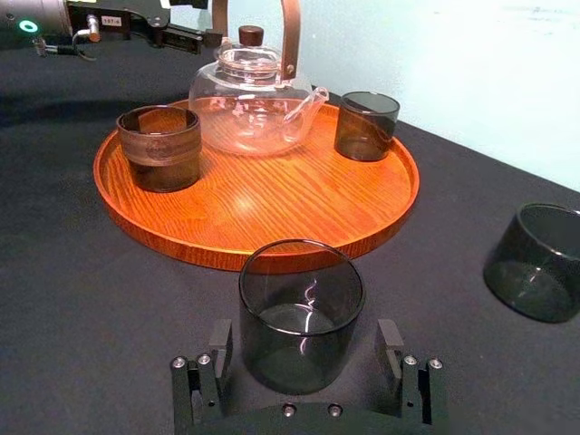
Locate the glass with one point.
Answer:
[301,309]

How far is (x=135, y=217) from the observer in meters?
0.296

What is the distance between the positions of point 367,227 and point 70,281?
23.4 cm

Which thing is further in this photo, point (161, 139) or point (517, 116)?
point (517, 116)

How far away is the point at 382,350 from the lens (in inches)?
6.41

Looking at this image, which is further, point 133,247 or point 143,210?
point 143,210

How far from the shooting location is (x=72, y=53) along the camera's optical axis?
0.380 metres

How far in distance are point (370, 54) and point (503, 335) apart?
18.17 inches

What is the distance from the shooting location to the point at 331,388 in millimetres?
202

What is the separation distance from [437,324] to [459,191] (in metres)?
0.194

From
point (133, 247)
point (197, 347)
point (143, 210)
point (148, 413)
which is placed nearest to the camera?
point (148, 413)

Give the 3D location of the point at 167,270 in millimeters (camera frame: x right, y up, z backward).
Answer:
(-91, -35, -259)

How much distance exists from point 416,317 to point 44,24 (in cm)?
41.7

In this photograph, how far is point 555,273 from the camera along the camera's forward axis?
0.230 m

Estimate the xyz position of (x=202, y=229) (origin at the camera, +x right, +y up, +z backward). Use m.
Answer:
(-0.074, -0.005, -0.294)

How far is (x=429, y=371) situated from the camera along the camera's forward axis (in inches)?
5.77

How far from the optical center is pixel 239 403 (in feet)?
0.626

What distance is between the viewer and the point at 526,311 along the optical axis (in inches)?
9.94
